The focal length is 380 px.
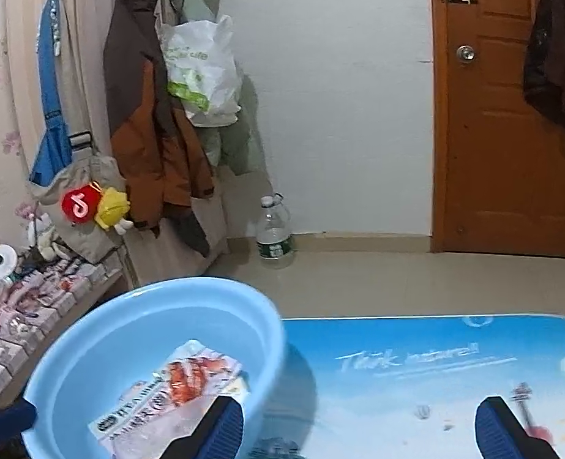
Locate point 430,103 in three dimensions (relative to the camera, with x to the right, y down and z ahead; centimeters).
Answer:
(56.6, -53.5, 138.2)

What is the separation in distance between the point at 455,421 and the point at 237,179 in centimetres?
161.3

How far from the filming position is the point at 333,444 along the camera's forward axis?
11.16 inches

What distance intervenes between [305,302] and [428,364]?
110.7cm

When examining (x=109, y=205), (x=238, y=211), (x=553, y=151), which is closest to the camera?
(x=109, y=205)

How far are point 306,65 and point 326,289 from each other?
944mm

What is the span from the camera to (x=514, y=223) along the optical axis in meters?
1.442

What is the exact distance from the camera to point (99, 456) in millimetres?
290

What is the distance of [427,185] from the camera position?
5.030 ft

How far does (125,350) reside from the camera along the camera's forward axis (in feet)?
1.251

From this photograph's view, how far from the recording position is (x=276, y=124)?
1622mm

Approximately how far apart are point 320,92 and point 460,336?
4.350 ft

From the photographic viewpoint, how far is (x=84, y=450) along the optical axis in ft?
0.917

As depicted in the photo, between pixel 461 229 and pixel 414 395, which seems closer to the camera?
pixel 414 395

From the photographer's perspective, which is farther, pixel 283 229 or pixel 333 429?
pixel 283 229

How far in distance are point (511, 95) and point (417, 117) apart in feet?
1.333

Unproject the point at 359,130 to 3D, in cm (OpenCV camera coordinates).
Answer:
(30.8, -42.6, 152.4)

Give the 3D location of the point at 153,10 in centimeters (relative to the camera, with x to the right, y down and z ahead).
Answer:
(-43.6, -70.0, 99.2)

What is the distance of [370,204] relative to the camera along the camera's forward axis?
1.656m

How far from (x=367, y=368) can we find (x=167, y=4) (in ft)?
4.566

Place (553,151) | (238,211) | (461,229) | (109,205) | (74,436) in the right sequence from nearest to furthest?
(74,436) → (109,205) → (553,151) → (461,229) → (238,211)

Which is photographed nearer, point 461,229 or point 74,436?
point 74,436

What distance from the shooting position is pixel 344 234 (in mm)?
1741
